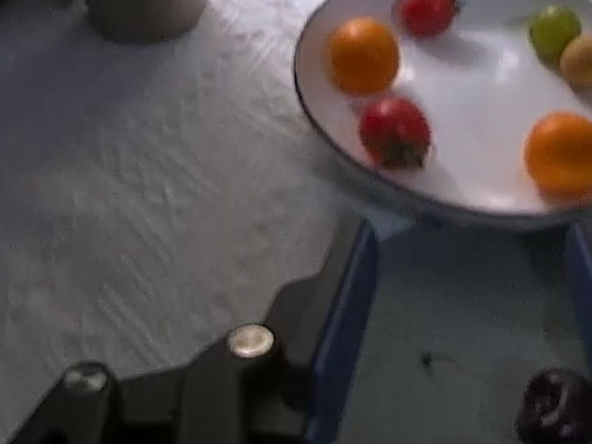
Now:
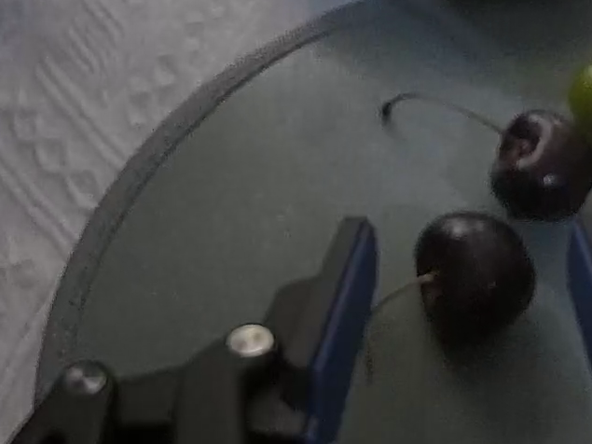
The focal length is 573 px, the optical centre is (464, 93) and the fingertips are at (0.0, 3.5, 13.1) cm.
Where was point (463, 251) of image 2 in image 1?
out of view
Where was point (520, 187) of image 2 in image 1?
[543, 437]
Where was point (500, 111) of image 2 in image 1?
[523, 361]
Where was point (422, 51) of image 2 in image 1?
[453, 296]
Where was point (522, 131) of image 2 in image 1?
[543, 388]
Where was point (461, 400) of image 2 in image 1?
out of view
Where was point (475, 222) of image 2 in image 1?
out of view
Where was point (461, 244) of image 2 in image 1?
out of view
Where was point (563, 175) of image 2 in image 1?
[578, 421]
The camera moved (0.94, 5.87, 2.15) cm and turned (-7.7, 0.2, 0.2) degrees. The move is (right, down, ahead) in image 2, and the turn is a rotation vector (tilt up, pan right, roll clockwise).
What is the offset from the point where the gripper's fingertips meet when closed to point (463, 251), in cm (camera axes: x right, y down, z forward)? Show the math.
In image 1: out of view, so can't triangulate
Depth ≈ 12.2 cm
Right of the camera = (x - centre x) · depth / focal length = (463 - 464) · 12.2 / 573 = 0.0 cm
Down from the camera = (y - centre y) · depth / focal length = (251 - 93) · 12.2 / 573 = 3.4 cm
Offset = (right, down, depth) - fingertips = (0.0, 3.4, 12.2) - (0.0, 3.5, 13.1) = (0.0, -0.1, -0.9) cm
Would closing now pinch that exact spot? yes
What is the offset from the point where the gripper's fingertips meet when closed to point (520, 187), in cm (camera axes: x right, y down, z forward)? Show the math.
In image 1: (543, 437)
Lens distortion: too large to triangulate
Depth ≈ 13.6 cm
Right of the camera = (x - centre x) · depth / focal length = (520 - 464) · 13.6 / 573 = 1.3 cm
Down from the camera = (y - centre y) · depth / focal length = (187 - 93) · 13.6 / 573 = 2.2 cm
Offset = (right, down, depth) - fingertips = (1.3, 2.2, 13.6) - (0.0, 3.5, 13.1) = (1.3, -1.3, 0.5) cm
Would closing now pinch that exact spot? maybe
